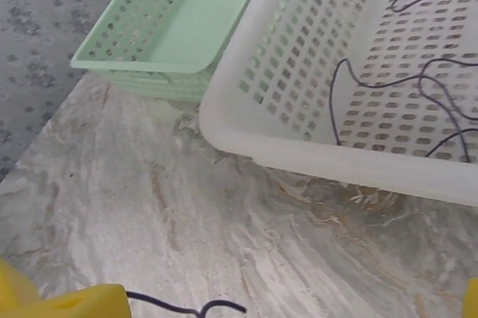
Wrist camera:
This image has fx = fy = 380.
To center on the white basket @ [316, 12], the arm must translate right.
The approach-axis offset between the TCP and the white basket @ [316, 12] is 26.0 centimeters.
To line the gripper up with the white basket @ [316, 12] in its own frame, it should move 2.1 centimeters to the right and 4.9 centimeters up.
